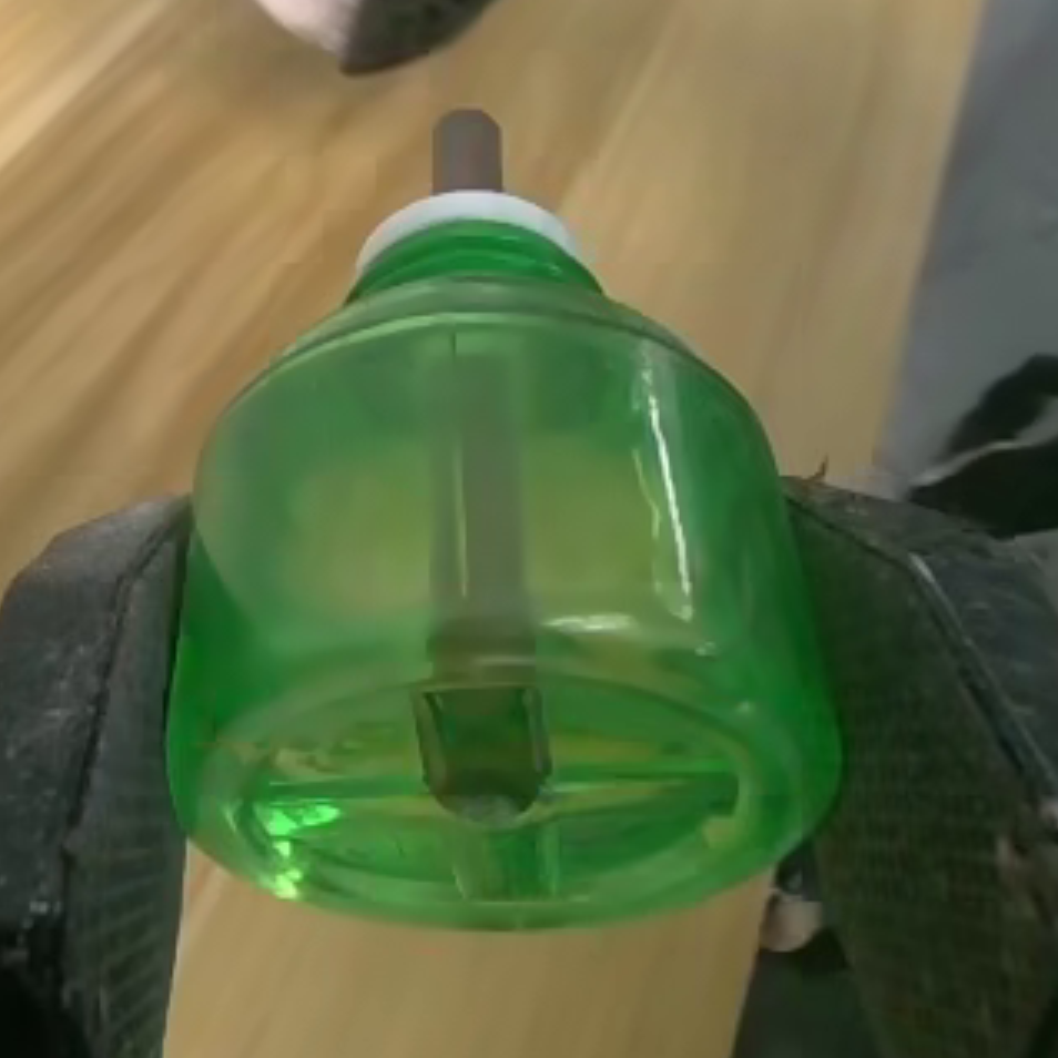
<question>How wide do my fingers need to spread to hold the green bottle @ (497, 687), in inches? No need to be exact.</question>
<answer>2in</answer>
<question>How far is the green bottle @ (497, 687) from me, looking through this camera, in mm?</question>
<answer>76mm</answer>
